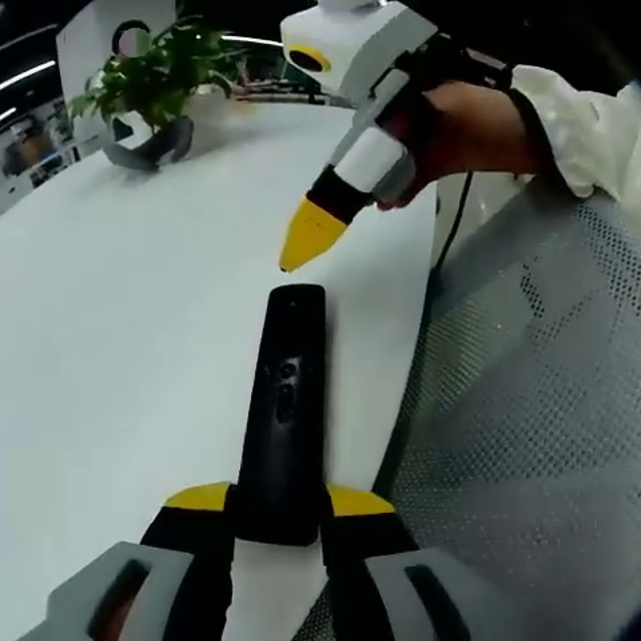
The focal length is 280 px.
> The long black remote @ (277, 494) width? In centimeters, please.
3.4
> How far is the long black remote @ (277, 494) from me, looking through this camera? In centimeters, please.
10.2
